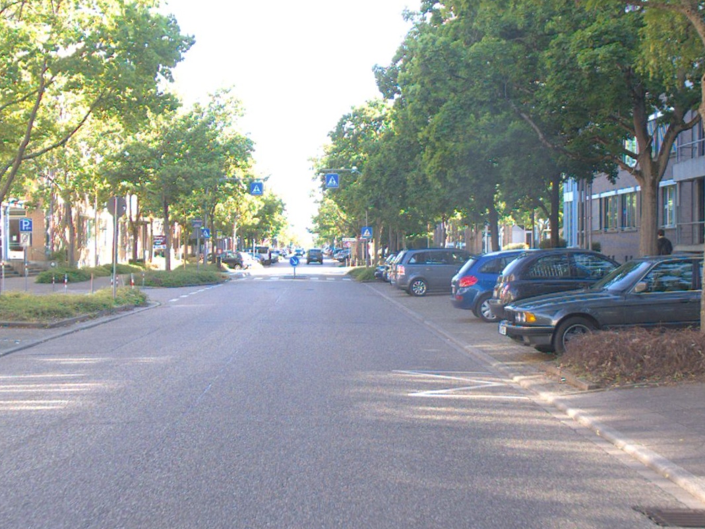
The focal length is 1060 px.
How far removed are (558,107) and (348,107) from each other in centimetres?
4890

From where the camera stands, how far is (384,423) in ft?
31.8

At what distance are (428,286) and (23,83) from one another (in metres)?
18.6

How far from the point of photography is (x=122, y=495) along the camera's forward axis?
21.8 ft

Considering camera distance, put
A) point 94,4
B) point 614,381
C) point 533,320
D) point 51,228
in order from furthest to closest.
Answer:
1. point 51,228
2. point 94,4
3. point 533,320
4. point 614,381

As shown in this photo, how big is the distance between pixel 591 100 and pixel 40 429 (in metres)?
25.6

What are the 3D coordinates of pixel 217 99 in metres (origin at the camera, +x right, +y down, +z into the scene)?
(-9.58, -11.09, 75.03)

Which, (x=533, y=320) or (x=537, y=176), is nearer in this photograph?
(x=533, y=320)

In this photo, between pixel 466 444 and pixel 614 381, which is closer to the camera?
pixel 466 444

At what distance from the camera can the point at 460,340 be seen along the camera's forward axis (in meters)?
19.1

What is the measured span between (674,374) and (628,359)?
0.68m

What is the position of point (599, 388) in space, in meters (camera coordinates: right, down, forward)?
(2.74, 1.31, 11.89)

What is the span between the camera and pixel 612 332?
1312 centimetres

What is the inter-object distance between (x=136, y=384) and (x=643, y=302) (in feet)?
23.3

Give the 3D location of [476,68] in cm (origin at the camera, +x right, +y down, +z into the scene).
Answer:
(337, -506, 2885)

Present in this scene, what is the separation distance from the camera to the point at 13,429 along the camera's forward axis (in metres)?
9.31

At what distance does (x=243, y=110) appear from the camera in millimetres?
74543

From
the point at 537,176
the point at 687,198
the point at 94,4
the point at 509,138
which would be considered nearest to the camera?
the point at 94,4

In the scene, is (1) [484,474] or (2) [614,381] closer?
(1) [484,474]

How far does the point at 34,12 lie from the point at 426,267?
16.4m

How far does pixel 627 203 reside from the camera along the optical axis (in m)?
63.9

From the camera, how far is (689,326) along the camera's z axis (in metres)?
14.9

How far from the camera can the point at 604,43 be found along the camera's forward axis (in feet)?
87.8
